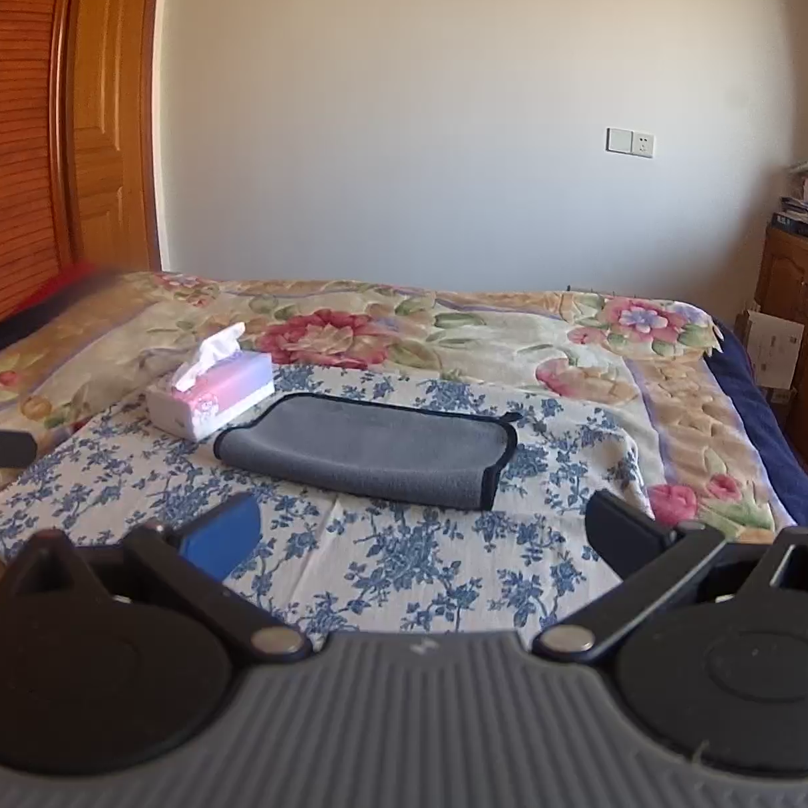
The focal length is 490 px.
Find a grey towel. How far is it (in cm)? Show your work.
Location: (345, 446)
Endpoints: (226, 430), (503, 466)
Size in the image = sqrt((503 - 226)**2 + (466 - 430)**2) = 279 px
Actual size ~ 28.7 cm
Depth = focal length * actual size / size in the image = 490 * 28.7 / 279 = 50.4 cm
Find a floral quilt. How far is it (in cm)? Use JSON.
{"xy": [622, 355], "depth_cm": 81.3}
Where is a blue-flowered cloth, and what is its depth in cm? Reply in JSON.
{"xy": [334, 563], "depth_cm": 36.7}
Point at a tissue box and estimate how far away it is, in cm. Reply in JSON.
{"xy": [238, 383], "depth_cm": 56.1}
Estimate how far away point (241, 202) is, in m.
1.783
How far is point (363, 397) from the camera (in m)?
0.635
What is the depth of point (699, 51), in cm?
121.7
